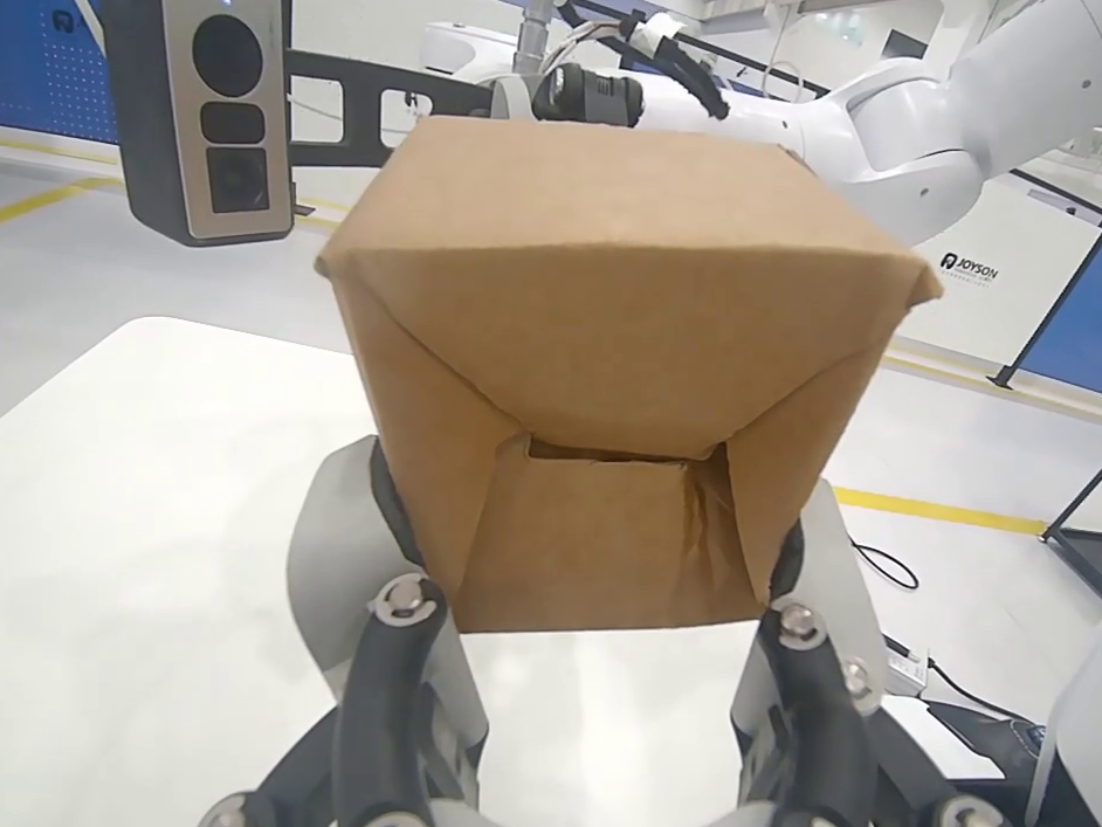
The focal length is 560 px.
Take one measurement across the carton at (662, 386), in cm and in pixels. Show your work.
True size ≈ 7.5 cm
Edges: (358, 369), (860, 398)
Size in pixels = √((860 - 358)² + (398 - 369)²) = 503 px
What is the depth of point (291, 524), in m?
0.382
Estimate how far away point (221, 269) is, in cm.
196.6
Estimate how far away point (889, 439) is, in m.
2.339
